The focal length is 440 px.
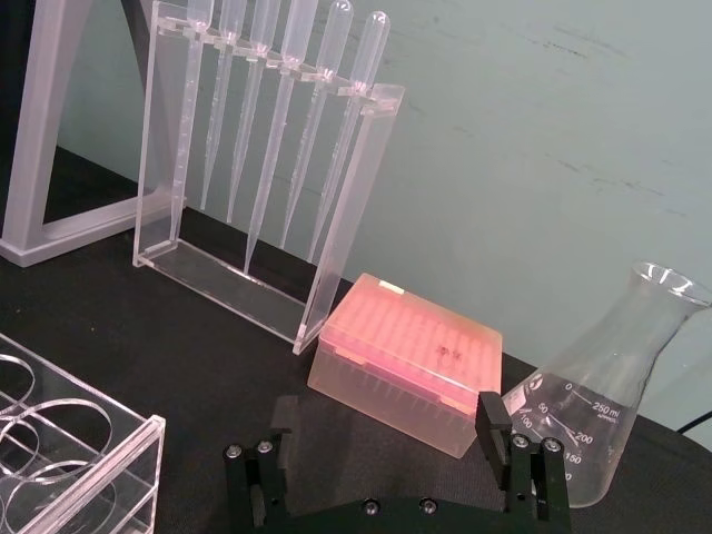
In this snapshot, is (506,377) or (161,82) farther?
(506,377)

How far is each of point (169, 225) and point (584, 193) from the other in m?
0.540

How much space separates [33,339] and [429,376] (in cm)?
24.0

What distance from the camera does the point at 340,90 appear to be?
252 millimetres

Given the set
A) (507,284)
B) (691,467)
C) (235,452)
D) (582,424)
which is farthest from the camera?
(507,284)

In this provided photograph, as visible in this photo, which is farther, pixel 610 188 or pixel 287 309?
pixel 610 188

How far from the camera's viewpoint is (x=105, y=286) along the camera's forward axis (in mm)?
320

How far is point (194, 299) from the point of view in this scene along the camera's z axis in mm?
335

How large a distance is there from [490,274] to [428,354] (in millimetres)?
465

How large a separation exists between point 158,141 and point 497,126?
1.523 ft

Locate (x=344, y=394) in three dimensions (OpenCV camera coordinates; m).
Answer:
(-0.007, 0.083, 0.287)

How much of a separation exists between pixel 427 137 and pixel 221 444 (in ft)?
1.737

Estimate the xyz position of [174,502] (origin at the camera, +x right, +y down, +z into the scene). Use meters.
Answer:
(-0.087, 0.113, 0.210)

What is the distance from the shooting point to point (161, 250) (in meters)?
0.357

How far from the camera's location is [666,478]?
0.322 m

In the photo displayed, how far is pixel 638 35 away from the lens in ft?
1.691

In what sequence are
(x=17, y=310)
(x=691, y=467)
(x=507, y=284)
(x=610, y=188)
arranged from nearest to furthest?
(x=17, y=310) → (x=691, y=467) → (x=610, y=188) → (x=507, y=284)

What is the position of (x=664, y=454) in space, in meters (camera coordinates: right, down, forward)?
(0.245, 0.148, 0.344)

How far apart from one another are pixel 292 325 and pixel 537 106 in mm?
460

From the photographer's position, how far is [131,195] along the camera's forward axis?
44.6 centimetres

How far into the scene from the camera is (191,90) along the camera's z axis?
292 mm

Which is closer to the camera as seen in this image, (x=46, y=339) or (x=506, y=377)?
(x=46, y=339)

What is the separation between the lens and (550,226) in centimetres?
64.2
